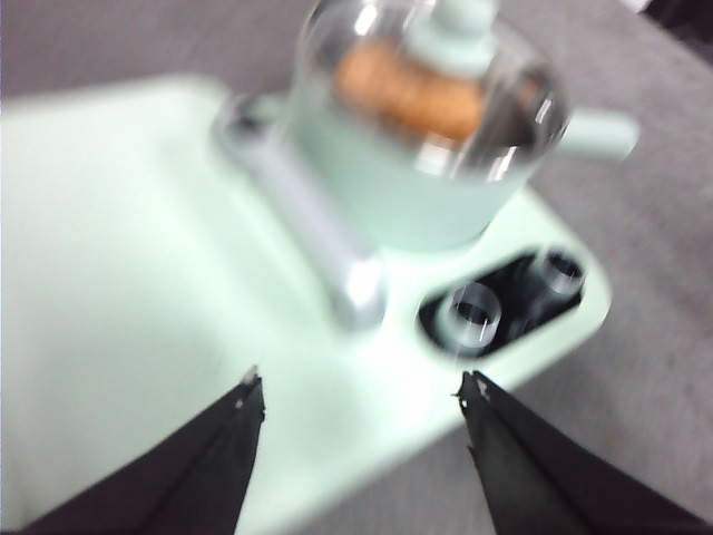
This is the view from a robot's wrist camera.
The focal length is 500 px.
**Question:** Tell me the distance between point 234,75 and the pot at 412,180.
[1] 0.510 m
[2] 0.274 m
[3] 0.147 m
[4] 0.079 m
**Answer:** [2]

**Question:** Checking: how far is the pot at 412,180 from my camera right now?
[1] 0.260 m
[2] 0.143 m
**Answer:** [1]

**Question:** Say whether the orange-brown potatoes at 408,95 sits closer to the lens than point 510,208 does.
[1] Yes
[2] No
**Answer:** [1]

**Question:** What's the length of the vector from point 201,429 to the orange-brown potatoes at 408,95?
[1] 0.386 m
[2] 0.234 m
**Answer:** [2]

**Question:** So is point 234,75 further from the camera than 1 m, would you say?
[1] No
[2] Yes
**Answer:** [1]

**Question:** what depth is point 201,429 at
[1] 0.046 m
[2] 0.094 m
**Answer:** [2]

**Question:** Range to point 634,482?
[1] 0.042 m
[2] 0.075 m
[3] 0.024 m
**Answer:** [2]

